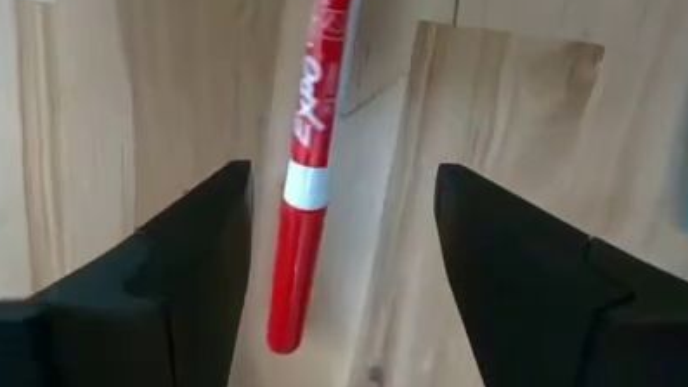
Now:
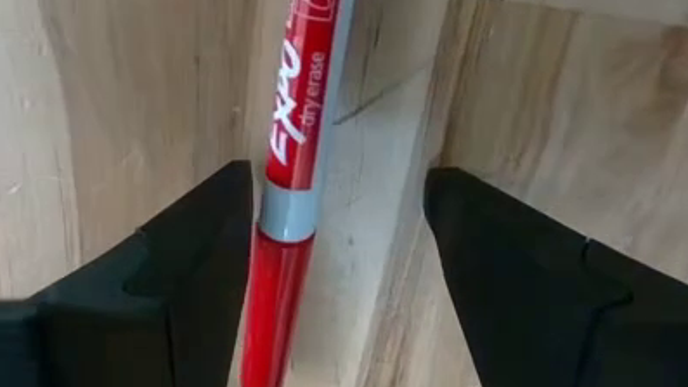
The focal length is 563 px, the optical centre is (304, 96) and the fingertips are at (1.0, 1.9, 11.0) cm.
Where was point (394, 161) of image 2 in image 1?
[383, 147]
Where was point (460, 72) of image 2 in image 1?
[427, 78]
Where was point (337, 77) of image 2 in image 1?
[345, 80]
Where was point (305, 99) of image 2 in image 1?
[324, 97]
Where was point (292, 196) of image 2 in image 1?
[311, 173]
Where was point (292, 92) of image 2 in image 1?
[314, 93]
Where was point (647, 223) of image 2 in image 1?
[571, 194]
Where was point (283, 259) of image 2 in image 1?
[303, 225]
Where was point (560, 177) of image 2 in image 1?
[504, 160]
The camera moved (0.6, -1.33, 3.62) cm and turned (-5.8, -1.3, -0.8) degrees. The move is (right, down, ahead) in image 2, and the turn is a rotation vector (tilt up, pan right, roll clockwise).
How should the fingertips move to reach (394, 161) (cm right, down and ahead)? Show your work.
Match in image 1: (383, 147)
Lens distortion: small
Without the rotation = (383, 147) rotated by (5.8, 1.3, 0.8) degrees = (395, 91)
Disparity in y = 91 - 161 = -70 px
Pixels from centre = 91 - 96 = -5 px
Depth = (focal length * move down - pixels from centre * move ahead) / disparity = (563 * (-1.33) - (-5) * 3.62) / (-70) = (-748.79 - (-18.1)) / (-70) = -730.69 / (-70) = 10.4 cm
Right of the camera = (x - centre x) * depth / focal length = (394 - 304) * 10.4 / 563 = 1.7 cm
Down from the camera = (y - centre y) * depth / focal length = (161 - 96) * 10.4 / 563 = 1.2 cm
Offset = (right, down, depth) - fingertips = (1.7, 1.2, 10.4) - (1.0, 1.9, 11.0) = (0.7, -0.7, -0.6) cm
Would closing now pinch that exact spot? yes
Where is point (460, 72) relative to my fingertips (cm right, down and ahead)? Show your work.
Match in image 1: (427, 78)
Lens distortion: small
Without the rotation = (427, 78) rotated by (5.8, 1.3, 0.8) degrees = (442, 22)
Disparity in y = 22 - 72 = -50 px
Pixels from centre = 22 - 96 = -74 px
Depth = (focal length * move down - pixels from centre * move ahead) / disparity = (563 * (-1.33) - (-74) * 3.62) / (-50) = (-748.79 - (-267.88)) / (-50) = -480.91 / (-50) = 9.6 cm
Right of the camera = (x - centre x) * depth / focal length = (460 - 304) * 9.6 / 563 = 2.7 cm
Down from the camera = (y - centre y) * depth / focal length = (72 - 96) * 9.6 / 563 = -0.4 cm
Offset = (right, down, depth) - fingertips = (2.7, -0.4, 9.6) - (1.0, 1.9, 11.0) = (1.7, -2.3, -1.4) cm
Would closing now pinch that exact spot? no
